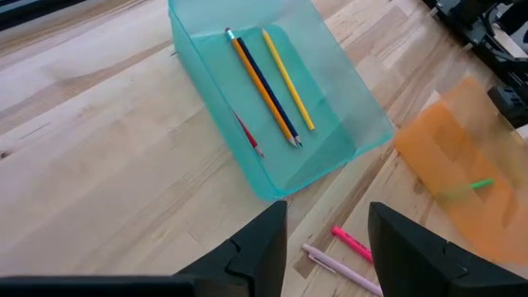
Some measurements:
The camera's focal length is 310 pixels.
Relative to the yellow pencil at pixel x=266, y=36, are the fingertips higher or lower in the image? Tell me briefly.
The fingertips are lower in the image.
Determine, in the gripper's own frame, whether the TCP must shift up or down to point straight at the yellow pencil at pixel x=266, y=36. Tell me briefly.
It's up.
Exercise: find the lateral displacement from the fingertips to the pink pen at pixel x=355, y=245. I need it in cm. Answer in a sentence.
For the fingers to line up with the pink pen at pixel x=355, y=245, the hand should shift 5.0 cm to the right.
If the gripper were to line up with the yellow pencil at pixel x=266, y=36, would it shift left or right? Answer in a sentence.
The side of the gripper that the yellow pencil at pixel x=266, y=36 is on is the left.
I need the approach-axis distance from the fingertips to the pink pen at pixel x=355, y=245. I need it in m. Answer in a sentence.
The gripper's remaining advance to be level with the pink pen at pixel x=355, y=245 is 0.227 m.
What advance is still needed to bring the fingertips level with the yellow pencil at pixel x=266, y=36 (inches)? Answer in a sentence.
To be level with the yellow pencil at pixel x=266, y=36, the gripper must still advance 15.1 in.
